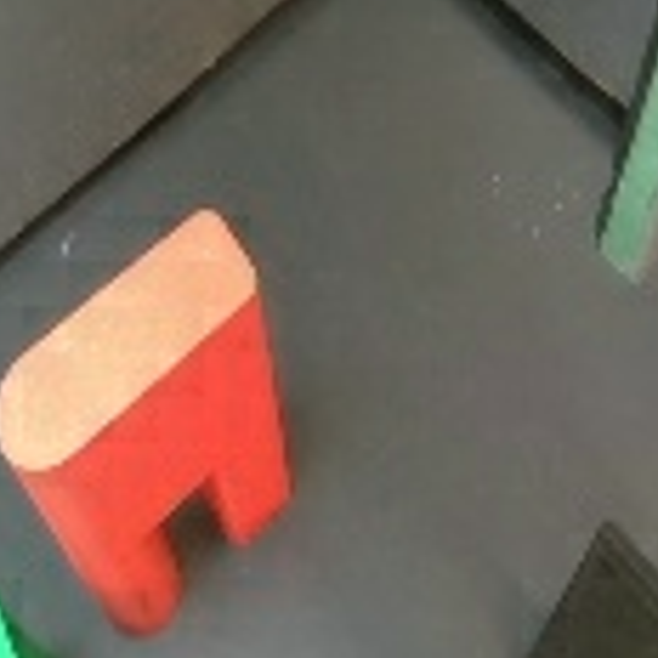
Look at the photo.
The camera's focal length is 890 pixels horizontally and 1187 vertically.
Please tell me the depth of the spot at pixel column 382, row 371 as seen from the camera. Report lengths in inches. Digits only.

12.5

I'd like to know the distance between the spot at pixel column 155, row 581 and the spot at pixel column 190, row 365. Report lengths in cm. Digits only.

7.4

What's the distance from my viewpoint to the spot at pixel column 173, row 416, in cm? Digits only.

22.0

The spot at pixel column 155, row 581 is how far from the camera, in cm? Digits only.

26.7

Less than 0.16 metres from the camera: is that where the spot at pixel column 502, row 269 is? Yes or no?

No.

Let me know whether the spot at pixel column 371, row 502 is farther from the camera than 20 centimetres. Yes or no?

Yes.

